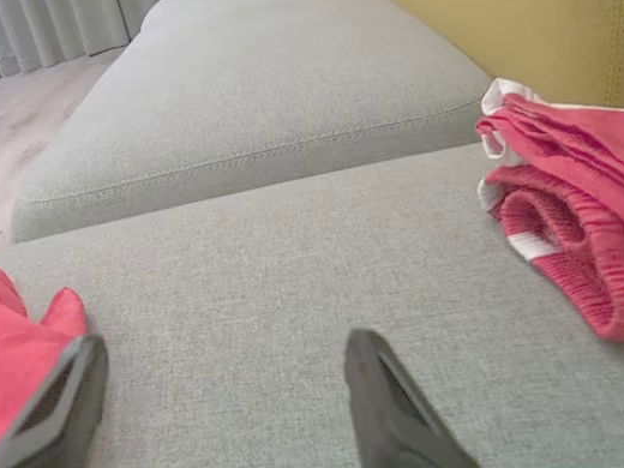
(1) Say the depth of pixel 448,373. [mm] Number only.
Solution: 221
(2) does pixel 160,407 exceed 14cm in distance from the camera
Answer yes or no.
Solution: Yes
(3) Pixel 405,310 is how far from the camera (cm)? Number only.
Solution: 25.6
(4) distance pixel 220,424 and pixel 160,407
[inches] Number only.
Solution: 1.1
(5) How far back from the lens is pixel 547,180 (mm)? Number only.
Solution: 254
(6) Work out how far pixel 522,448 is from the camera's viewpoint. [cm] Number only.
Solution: 19.0
